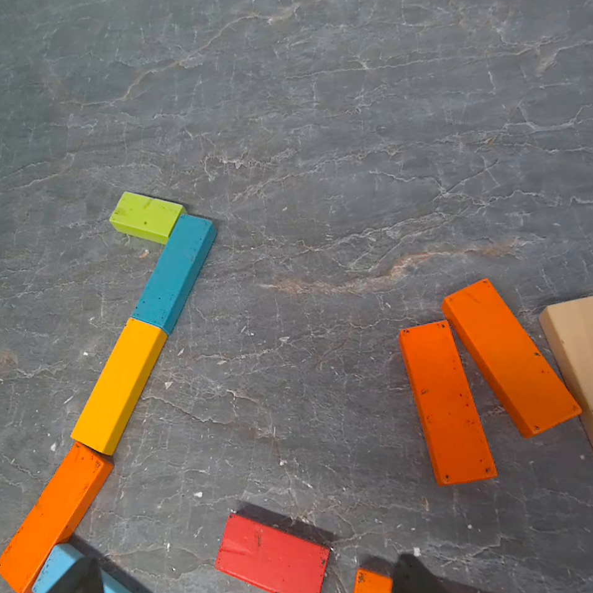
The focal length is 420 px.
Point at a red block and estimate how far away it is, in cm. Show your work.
Location: (264, 556)
Opposite edges: (222, 542), (323, 580)
Size in the image = √((323 − 222)² + (580 − 542)²) = 108 px
Real size ≈ 6.0 cm
Depth = focal length × real size / size in the image = 420 × 6.0 / 108 = 23.3 cm
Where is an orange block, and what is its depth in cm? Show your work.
Location: (81, 473)
Opposite edges: (34, 507), (73, 532)
Size in the image = √((73 − 34)² + (532 − 507)²) = 46 px
Real size ≈ 3.2 cm
Depth = focal length × real size / size in the image = 420 × 3.2 / 46 = 29.2 cm
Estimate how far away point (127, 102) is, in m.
0.43
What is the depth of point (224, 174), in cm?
36.5
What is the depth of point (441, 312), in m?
0.28
